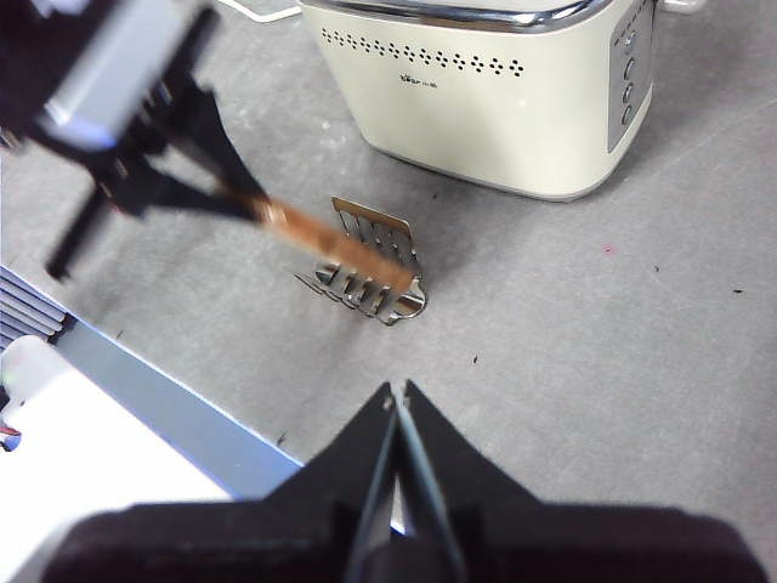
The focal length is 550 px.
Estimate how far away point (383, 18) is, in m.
0.36
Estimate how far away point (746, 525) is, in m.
0.31
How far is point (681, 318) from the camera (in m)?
0.38
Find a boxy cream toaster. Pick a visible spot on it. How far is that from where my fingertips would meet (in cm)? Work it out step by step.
Where the fingertips would meet: pixel (402, 421), depth: about 12.3 cm
Boxy cream toaster: pixel (486, 103), depth: about 37.7 cm
Forward = object depth - fingertip depth = 37.7 - 12.3 = 25.4 cm
Right of the fingertips: about 5.9 cm
Down from the fingertips: about -15.8 cm
Total distance = sqrt(forward^2 + right^2 + down^2) = sqrt(25.4^2 + 5.9^2 + (-15.8)^2) = 30.5 cm
